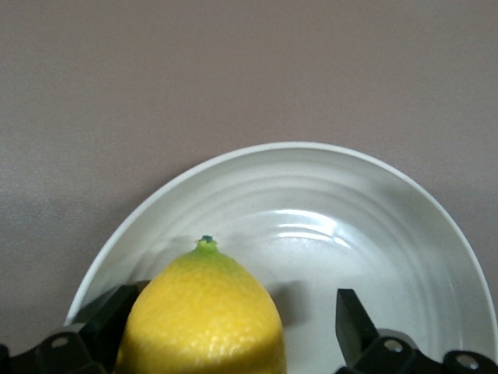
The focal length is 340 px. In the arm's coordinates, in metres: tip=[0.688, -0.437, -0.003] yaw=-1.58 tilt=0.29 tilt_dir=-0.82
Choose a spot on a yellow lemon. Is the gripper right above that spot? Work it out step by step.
Yellow lemon: at (203, 320)
Spot straight below the gripper: (238, 304)
Offset right in the picture ≈ -0.019 m
Offset up in the picture ≈ 0.010 m, after correcting for the viewing angle (in raw pixels, the point is below the landing spot)
Picture right, in the arm's axes = (cos(yaw), sin(yaw)) = (cos(-1.58), sin(-1.58)) = (-0.009, -1.000)
Picture up, in the arm's axes = (-sin(yaw), cos(yaw)) = (1.000, -0.009)
Move = offset right * picture right + offset up * picture up = -0.019 * (-0.009, -1.000) + 0.010 * (1.000, -0.009) = (0.010, 0.019) m
New position = tip + move = (0.688, -0.437) + (0.010, 0.019) = (0.698, -0.418) m
Distance to move = sqrt(0.010^2 + 0.019^2) = 0.021 m
Lined up (within 0.02 m)? 0.021 >= 0.02, so no
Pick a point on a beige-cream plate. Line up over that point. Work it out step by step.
Beige-cream plate: at (370, 226)
Spot straight below the gripper: (238, 304)
Offset right in the picture ≈ 0.065 m
Offset up in the picture ≈ 0.038 m
Picture right, in the arm's axes = (cos(yaw), sin(yaw)) = (cos(-1.58), sin(-1.58)) = (-0.009, -1.000)
Picture up, in the arm's axes = (-sin(yaw), cos(yaw)) = (1.000, -0.009)
Move = offset right * picture right + offset up * picture up = 0.065 * (-0.009, -1.000) + 0.038 * (1.000, -0.009) = (0.037, -0.065) m
New position = tip + move = (0.688, -0.437) + (0.037, -0.065) = (0.725, -0.502) m
Distance to move = sqrt(0.037^2 + (-0.065)^2) = 0.075 m
Lined up already (within 0.02 m)? 0.075 >= 0.02, so no
